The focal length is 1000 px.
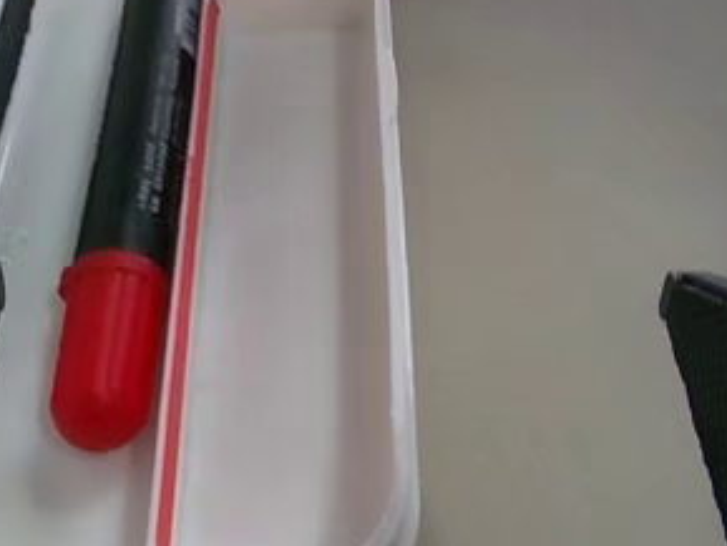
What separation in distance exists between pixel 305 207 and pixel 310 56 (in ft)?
0.13

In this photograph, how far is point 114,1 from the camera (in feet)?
0.70

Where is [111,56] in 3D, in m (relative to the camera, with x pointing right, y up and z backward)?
(-0.053, 0.045, -0.204)

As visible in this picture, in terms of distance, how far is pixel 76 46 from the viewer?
0.21 metres

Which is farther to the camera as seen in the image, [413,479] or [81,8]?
[81,8]

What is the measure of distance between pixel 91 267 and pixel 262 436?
0.123 feet

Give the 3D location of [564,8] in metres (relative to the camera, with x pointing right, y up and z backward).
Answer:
(0.042, 0.056, -0.212)

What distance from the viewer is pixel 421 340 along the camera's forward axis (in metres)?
0.17

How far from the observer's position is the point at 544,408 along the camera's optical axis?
160 mm

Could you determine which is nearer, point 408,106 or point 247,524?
point 247,524

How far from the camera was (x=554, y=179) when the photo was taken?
0.607 feet

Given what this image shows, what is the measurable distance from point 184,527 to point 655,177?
10.4cm

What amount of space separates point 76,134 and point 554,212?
0.09 m

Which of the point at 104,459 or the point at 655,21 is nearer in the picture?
the point at 104,459

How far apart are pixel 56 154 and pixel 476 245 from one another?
0.08 meters

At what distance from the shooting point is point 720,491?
0.10 m

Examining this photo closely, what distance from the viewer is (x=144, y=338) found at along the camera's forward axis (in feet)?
0.49

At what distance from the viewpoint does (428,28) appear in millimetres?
209

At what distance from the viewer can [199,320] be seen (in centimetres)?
16.8

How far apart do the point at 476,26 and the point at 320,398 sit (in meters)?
0.09

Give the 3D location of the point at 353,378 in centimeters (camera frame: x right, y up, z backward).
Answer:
(-0.2, -1.7, -16.0)
